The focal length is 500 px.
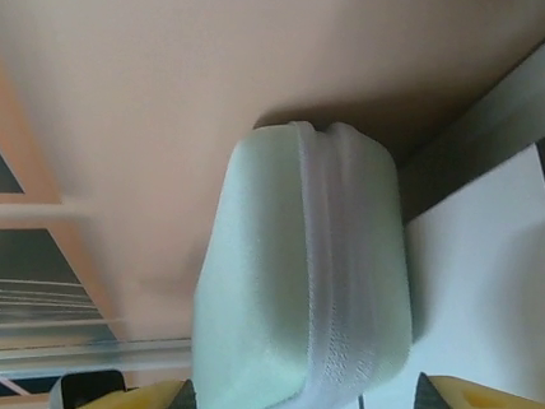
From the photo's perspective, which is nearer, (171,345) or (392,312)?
(392,312)

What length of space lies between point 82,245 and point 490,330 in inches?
7.99

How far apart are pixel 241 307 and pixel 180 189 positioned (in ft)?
0.24

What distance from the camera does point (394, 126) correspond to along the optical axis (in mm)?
145

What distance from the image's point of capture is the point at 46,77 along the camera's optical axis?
116 mm

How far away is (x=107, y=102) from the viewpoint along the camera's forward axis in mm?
127

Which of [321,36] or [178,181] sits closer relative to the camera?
[321,36]

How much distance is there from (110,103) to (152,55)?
0.96 inches

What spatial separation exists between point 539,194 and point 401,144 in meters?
0.07

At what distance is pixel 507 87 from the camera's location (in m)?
0.12

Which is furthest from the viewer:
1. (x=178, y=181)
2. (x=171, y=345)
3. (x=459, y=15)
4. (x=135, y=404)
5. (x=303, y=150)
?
(x=171, y=345)

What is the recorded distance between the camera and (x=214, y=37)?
0.339ft

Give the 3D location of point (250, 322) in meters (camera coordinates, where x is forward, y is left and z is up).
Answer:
(0.114, 0.005, -0.027)

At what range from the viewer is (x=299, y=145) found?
123 mm

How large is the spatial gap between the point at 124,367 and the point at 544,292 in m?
0.74

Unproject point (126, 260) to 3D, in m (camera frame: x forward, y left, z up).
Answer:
(0.279, 0.080, -0.031)

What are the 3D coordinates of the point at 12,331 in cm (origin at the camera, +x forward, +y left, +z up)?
(54.5, 27.9, -13.7)

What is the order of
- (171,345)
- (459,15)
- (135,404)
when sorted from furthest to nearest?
(171,345)
(459,15)
(135,404)

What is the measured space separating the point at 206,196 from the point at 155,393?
11.2 cm

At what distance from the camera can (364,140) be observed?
126mm

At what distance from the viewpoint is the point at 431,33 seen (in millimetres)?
105

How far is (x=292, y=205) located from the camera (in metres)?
0.12

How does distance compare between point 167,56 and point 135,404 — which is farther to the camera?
point 167,56
